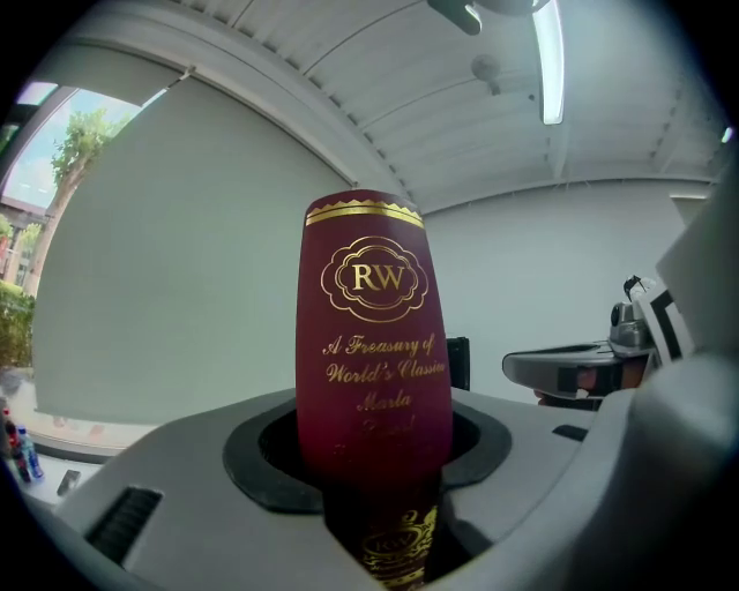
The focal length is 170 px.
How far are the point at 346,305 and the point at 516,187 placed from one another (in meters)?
2.571

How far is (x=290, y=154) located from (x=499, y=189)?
221.3 cm

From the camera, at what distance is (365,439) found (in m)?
0.059

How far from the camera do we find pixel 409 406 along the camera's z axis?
0.206 ft

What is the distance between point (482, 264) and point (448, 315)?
27.35 inches

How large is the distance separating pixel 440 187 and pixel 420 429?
2524mm

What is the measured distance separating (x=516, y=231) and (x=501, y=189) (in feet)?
1.774

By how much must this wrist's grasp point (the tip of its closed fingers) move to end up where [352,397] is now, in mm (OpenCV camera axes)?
(-14, -15, -49)

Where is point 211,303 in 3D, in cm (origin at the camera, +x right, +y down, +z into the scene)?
(-70.5, 2.8, 62.5)

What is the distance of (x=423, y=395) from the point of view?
0.064 m

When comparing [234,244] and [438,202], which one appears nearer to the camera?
[234,244]

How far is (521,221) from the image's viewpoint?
1516mm

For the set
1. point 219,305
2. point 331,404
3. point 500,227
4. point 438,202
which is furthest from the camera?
point 438,202

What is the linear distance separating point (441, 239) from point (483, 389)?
1.817 metres

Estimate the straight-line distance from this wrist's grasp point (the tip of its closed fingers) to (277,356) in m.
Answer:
0.952

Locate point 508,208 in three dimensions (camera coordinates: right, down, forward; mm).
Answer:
(1653, -1052, 1613)

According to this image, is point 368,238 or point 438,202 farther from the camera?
point 438,202

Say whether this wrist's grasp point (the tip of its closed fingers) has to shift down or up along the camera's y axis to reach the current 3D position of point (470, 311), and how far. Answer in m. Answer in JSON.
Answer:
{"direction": "down", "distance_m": 0.104}

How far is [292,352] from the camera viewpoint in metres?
0.945

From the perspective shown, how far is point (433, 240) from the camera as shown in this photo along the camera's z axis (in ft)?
6.970

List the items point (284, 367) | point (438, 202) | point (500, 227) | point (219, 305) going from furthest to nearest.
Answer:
1. point (438, 202)
2. point (500, 227)
3. point (284, 367)
4. point (219, 305)

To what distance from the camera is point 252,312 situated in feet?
2.562

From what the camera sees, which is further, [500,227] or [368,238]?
[500,227]

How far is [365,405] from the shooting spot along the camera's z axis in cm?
6.1

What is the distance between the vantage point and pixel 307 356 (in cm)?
6.6

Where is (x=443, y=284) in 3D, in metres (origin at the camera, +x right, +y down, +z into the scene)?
(0.884, -0.145, 1.968)

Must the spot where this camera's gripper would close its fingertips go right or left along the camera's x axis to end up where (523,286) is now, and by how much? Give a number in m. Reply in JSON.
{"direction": "right", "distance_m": 1.581}
